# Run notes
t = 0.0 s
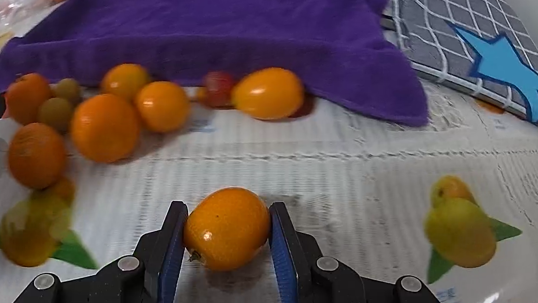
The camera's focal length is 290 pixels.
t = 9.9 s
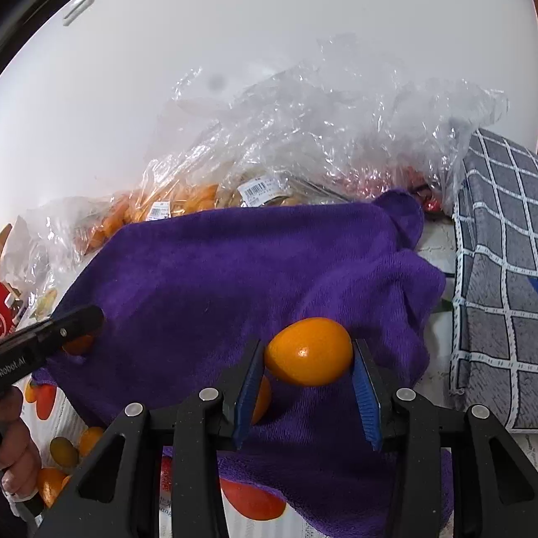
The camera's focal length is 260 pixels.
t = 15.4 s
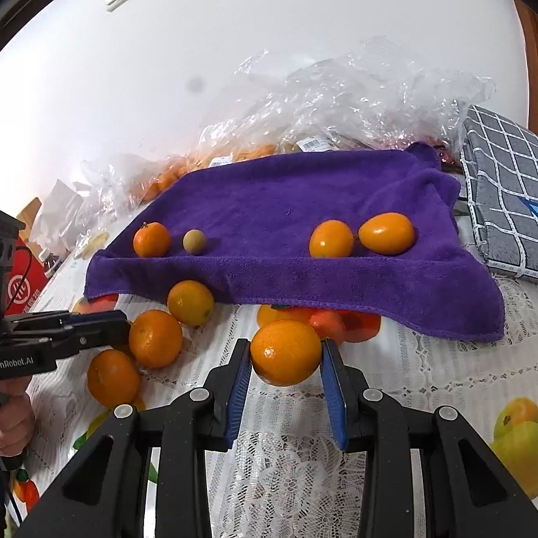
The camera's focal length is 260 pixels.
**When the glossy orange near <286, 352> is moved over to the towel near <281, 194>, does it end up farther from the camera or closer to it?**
farther

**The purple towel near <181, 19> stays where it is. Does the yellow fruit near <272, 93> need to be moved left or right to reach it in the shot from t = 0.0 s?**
left

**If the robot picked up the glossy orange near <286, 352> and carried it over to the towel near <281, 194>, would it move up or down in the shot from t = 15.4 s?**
up

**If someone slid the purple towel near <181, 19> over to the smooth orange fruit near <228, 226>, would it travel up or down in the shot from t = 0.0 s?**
down

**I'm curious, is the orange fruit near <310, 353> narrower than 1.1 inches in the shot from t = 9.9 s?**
no

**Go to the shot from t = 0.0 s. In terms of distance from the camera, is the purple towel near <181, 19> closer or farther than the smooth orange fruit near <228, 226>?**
farther

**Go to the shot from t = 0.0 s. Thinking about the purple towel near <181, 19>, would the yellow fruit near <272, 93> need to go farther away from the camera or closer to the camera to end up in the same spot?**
farther

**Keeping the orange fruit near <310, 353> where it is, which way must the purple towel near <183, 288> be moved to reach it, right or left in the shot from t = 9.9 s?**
right

